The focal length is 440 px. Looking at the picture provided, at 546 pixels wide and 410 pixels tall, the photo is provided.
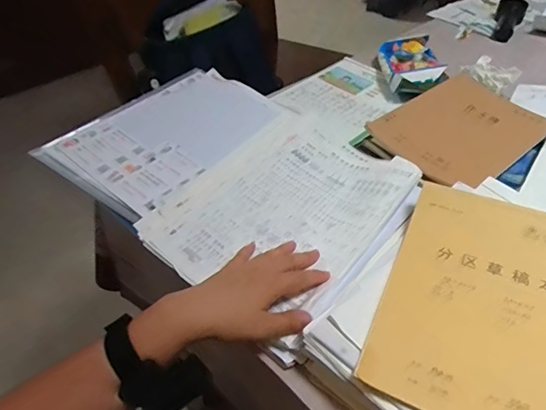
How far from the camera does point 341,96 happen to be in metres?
0.761

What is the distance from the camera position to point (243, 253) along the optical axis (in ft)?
1.542

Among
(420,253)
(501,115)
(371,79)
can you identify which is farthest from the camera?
(371,79)

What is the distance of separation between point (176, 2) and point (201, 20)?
0.074 m

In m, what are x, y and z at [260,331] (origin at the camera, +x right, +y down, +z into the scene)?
(-0.011, 0.113, 0.390)

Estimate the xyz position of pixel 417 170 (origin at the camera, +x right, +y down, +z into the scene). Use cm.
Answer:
(18.3, -4.4, 55.0)

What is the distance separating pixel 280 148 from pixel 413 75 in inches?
11.41

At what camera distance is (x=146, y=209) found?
0.514 m

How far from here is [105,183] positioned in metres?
0.553

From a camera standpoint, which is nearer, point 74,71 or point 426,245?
point 426,245

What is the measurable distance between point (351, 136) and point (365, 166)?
86 mm

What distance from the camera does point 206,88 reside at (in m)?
0.723

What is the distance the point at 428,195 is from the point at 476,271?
0.340 feet

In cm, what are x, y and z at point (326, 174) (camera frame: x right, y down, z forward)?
(7.2, -4.1, 58.1)

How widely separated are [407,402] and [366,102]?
0.518 m

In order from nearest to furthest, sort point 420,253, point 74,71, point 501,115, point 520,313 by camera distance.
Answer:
point 520,313 < point 420,253 < point 501,115 < point 74,71

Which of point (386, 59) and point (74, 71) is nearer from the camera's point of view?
point (386, 59)

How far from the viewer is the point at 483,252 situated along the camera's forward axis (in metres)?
0.447

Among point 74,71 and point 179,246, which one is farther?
point 74,71

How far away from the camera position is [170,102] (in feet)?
2.286

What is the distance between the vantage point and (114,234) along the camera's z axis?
646 millimetres

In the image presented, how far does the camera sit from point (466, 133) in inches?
24.06

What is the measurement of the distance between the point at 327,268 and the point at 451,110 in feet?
1.125
